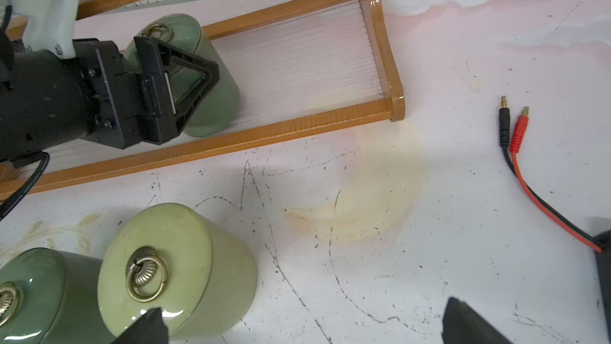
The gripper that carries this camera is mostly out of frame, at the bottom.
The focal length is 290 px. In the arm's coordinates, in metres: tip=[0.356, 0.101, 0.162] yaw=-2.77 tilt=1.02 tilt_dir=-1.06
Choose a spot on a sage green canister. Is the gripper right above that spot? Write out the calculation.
Sage green canister: pixel (35, 322)
Spot straight below the gripper: (345, 334)
Offset right in the picture ≈ -0.199 m
Offset up in the picture ≈ 0.004 m
Picture right, in the arm's axes = (cos(yaw), sin(yaw)) = (cos(-2.77), sin(-2.77)) = (-0.932, -0.363)
Picture up, in the arm's axes = (-sin(yaw), cos(yaw)) = (0.363, -0.932)
Move = offset right * picture right + offset up * picture up = -0.199 * (-0.932, -0.363) + 0.004 * (0.363, -0.932) = (0.187, 0.069) m
New position = tip + move = (0.356, 0.101) + (0.187, 0.069) = (0.543, 0.170) m
Distance to move = sqrt(0.187^2 + 0.069^2) = 0.199 m
Lined up (within 0.02 m)? 0.199 >= 0.02, so no
